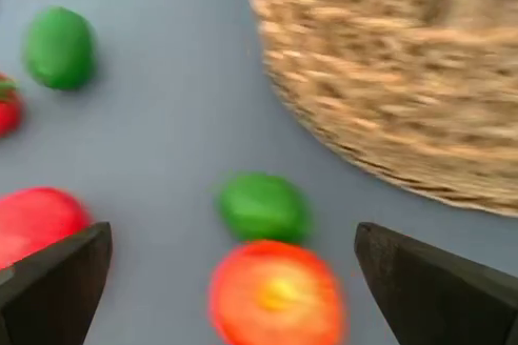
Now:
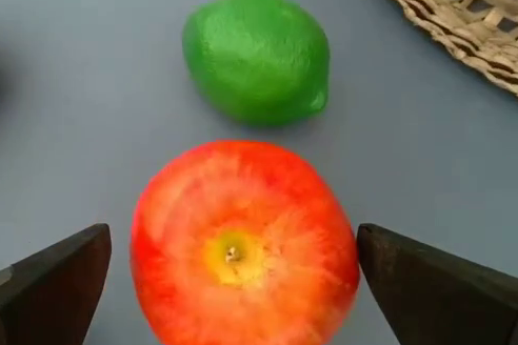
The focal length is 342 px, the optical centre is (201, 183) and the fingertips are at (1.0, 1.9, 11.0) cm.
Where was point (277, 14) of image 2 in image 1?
[270, 188]
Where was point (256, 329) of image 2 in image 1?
out of view
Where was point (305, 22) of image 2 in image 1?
[288, 191]
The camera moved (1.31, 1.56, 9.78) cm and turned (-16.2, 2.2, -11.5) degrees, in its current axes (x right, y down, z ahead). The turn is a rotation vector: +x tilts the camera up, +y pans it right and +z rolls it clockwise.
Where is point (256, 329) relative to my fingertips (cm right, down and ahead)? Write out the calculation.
Match in image 1: out of view, so can't triangulate
Estimated depth ~ 9.1 cm
Right of the camera = (x - centre x) * depth / focal length = (256 - 201) * 9.1 / 342 = 1.5 cm
Down from the camera = (y - centre y) * depth / focal length = (329 - 183) * 9.1 / 342 = 3.9 cm
From the fingertips = (right, down, depth) - fingertips = (1.5, 3.9, 9.1) - (1.0, 1.9, 11.0) = (0.5, 2.0, -1.9) cm
Is that point where the fingertips would close? maybe
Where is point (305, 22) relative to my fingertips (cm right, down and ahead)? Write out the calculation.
Match in image 1: (288, 191)
Lens distortion: small
Without the rotation = (288, 191) rotated by (16.2, -2.2, 11.5) degrees = (283, 110)
Parallax in y = 110 - 22 = 88 px
Pixels from centre = 110 - 183 = -73 px
Depth = (focal length * move down - pixels from centre * move ahead) / parallax = (342 * 1.56 - (-73) * 9.78) / 88 = (533.52 - (-713.94)) / 88 = 1247.46 / 88 = 14.2 cm
Right of the camera = (x - centre x) * depth / focal length = (305 - 201) * 14.2 / 342 = 4.3 cm
Down from the camera = (y - centre y) * depth / focal length = (22 - 183) * 14.2 / 342 = -6.7 cm
From the fingertips = (right, down, depth) - fingertips = (4.3, -6.7, 14.2) - (1.0, 1.9, 11.0) = (3.3, -8.6, 3.2) cm
Is that point where the fingertips would close? no
